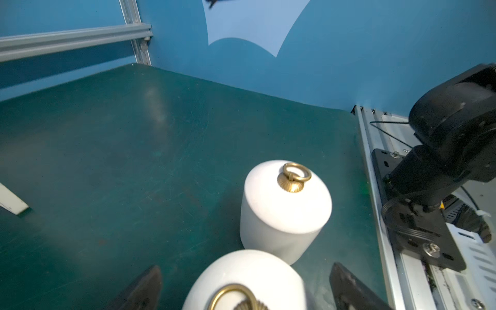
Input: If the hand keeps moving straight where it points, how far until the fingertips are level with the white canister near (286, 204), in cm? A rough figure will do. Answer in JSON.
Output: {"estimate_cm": 4}
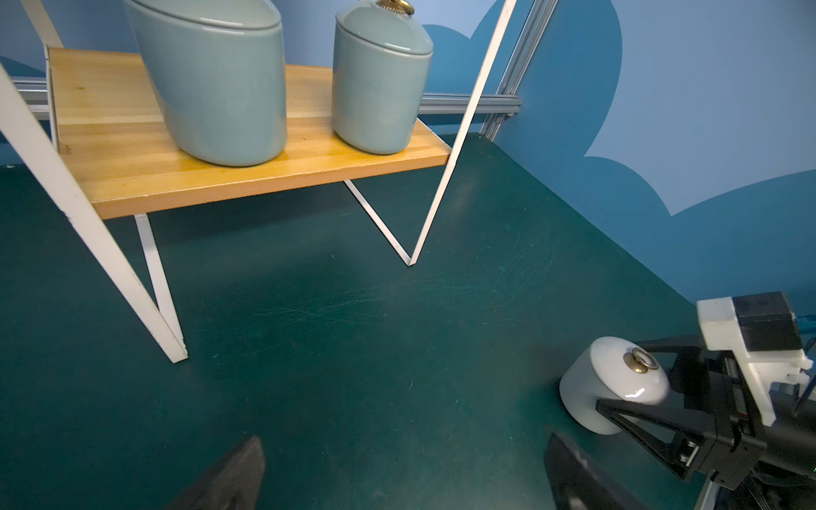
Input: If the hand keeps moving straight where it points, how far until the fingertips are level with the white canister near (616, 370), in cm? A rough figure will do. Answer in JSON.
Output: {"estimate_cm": 15}
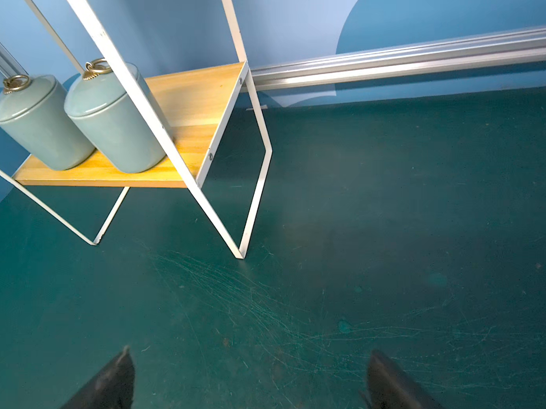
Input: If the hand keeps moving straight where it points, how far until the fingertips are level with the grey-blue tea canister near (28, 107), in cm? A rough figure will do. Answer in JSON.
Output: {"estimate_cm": 24}
